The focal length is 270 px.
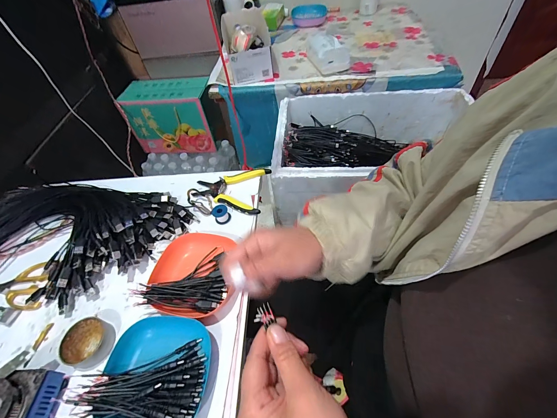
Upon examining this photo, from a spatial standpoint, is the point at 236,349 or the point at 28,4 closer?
the point at 236,349

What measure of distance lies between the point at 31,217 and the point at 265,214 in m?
0.729

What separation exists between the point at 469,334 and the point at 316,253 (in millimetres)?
139

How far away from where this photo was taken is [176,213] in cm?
53.0

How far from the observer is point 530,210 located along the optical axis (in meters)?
0.174

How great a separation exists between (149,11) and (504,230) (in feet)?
3.575

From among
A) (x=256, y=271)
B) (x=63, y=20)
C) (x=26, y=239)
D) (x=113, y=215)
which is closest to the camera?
(x=256, y=271)

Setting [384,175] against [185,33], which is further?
[185,33]

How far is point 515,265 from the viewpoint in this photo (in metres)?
0.194

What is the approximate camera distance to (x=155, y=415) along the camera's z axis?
0.319m

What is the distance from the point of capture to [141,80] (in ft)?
3.469

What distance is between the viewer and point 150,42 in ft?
3.101

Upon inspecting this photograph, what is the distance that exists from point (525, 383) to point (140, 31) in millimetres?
1200

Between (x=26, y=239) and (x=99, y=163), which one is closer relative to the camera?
(x=26, y=239)

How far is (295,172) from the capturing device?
1.999ft

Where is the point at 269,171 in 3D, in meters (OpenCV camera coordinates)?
(-0.020, -0.081, 0.579)

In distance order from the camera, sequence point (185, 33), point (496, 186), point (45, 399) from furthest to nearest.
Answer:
point (185, 33) → point (45, 399) → point (496, 186)

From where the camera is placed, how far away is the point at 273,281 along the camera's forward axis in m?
0.267

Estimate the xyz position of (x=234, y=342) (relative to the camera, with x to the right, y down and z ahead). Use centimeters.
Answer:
(-6.3, 19.0, 38.6)

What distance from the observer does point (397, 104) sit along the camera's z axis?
789 millimetres

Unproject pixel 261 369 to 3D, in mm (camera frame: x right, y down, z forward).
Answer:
(-14, 128, 216)

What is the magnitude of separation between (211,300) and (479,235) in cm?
34.5

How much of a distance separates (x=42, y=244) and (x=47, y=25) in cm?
59.5
